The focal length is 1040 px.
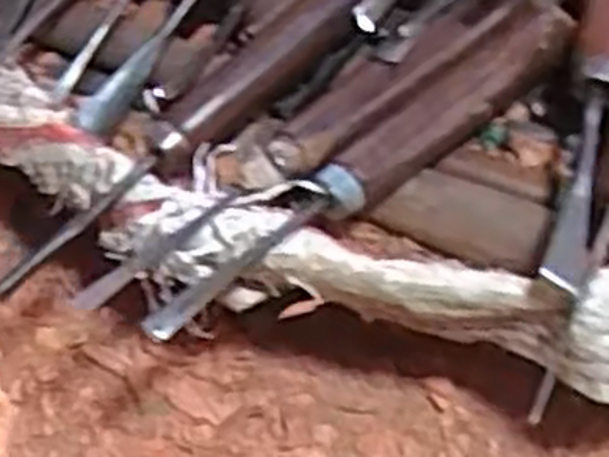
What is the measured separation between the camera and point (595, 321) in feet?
1.012

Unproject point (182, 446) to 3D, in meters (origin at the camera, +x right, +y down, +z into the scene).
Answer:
(-0.042, 0.075, 0.360)

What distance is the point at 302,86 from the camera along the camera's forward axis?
13.95 inches

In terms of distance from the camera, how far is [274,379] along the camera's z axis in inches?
14.62

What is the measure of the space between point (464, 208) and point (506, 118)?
0.044m

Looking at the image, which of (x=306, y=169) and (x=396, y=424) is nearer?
(x=306, y=169)

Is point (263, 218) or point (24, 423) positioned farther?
point (24, 423)

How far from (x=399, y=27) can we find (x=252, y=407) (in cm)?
14.1

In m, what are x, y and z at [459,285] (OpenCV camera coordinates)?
(0.045, 0.017, 0.312)

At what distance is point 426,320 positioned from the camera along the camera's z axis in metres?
0.324

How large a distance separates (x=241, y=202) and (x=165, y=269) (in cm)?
3.3

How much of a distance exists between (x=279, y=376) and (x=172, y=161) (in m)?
0.090

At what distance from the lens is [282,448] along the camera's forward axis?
0.360 metres

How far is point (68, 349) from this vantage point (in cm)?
37.7

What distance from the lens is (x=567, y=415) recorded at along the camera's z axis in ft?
1.198

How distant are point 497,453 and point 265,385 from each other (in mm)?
82

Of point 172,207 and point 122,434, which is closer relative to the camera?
point 172,207

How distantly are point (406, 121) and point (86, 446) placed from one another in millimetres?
156

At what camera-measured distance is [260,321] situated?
14.89 inches

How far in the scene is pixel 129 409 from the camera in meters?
0.367

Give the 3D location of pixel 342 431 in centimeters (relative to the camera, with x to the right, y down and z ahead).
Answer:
(1.3, 7.0, 36.4)
